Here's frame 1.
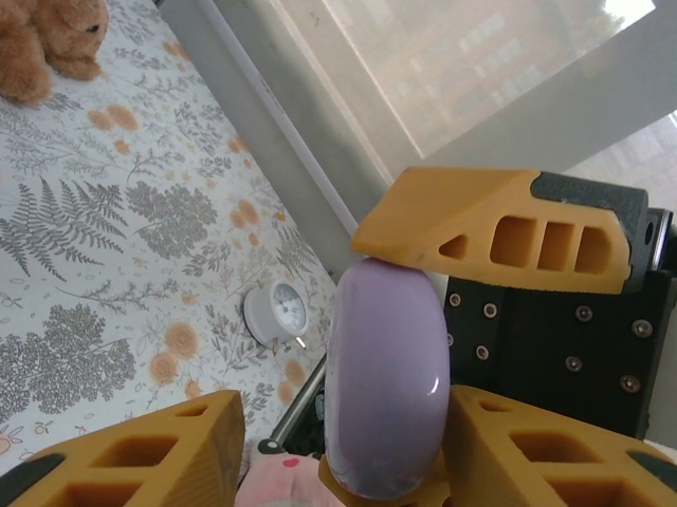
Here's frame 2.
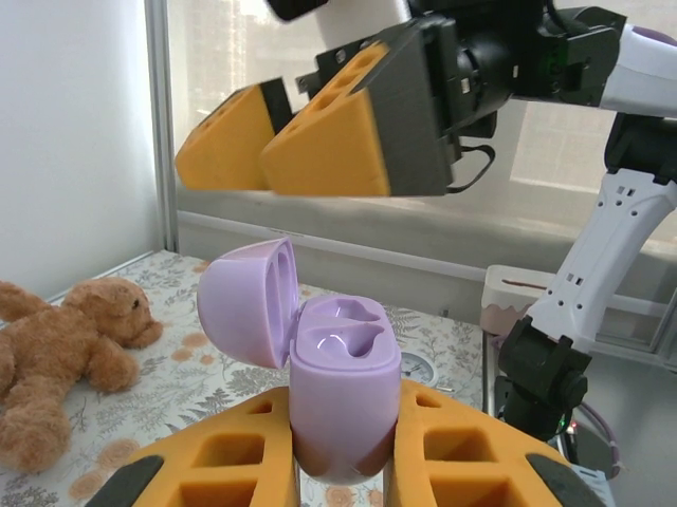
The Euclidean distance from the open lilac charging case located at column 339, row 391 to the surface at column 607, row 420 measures 645 mm.
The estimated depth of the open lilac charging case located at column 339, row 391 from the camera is 66 mm.
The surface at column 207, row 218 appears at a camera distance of 1006 mm.
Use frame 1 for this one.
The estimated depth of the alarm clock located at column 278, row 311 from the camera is 522 mm.
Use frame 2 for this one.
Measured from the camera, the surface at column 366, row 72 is 135 mm away.
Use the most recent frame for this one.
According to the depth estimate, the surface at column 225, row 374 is 576 mm from the camera.
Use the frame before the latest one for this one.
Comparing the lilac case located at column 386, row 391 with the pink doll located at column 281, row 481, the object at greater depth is the pink doll.
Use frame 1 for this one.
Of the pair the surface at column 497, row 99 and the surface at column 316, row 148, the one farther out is the surface at column 316, row 148.
